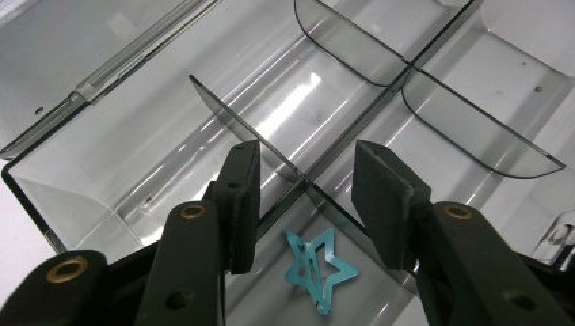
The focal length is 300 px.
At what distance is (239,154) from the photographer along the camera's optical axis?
0.081 m

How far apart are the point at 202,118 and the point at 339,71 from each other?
68 millimetres

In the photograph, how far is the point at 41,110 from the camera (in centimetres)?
14.2

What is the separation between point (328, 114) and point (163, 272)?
0.336ft

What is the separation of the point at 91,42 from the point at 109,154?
0.067 meters

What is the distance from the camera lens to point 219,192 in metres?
0.063

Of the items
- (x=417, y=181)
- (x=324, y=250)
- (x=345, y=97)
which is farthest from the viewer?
(x=345, y=97)

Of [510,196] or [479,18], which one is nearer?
[510,196]

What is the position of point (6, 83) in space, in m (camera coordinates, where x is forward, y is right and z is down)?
(0.148, -0.142, -0.040)

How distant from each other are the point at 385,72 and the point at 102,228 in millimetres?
131

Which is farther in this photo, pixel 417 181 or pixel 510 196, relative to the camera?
pixel 510 196

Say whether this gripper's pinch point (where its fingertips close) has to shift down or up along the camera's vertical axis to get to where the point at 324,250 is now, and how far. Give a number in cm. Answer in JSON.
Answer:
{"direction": "down", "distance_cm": 2.6}

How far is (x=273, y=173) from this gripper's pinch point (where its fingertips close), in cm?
1.9

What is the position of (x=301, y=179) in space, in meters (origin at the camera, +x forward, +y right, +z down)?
(0.099, 0.005, 0.006)

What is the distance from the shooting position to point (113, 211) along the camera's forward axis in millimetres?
122

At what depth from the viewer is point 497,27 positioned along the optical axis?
0.143 meters

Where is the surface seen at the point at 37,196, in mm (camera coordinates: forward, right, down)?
(84, -72, 9)

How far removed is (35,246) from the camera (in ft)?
0.396

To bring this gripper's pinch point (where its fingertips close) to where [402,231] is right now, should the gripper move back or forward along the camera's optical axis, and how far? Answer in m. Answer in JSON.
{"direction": "back", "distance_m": 0.051}

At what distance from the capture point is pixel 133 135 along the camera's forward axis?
0.440ft

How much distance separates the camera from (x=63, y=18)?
16.0 cm

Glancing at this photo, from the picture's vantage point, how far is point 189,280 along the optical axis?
4.3cm

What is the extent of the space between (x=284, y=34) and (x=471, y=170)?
0.106 m

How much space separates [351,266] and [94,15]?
18.3cm

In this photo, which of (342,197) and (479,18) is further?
(479,18)

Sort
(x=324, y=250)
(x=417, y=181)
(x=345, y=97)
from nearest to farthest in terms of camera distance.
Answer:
(x=417, y=181) → (x=324, y=250) → (x=345, y=97)

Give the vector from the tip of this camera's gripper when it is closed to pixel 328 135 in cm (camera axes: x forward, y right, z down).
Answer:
(1.5, 0.8, -2.0)
